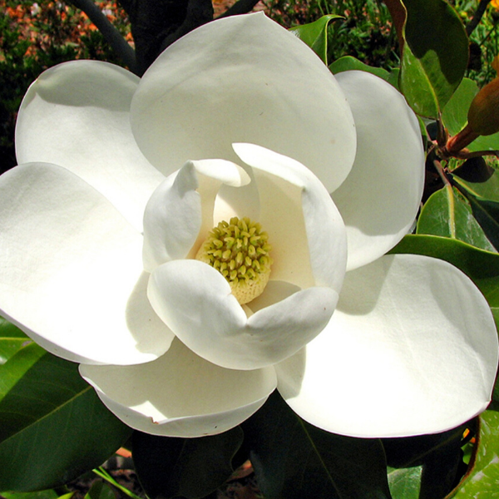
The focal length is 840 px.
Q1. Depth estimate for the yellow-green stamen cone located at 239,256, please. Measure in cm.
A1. 35.1cm

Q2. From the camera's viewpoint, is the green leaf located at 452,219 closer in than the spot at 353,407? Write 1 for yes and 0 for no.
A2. 0

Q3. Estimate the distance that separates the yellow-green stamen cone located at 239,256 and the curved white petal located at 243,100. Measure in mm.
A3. 64mm

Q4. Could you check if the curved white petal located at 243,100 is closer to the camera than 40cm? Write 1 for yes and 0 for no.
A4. 1

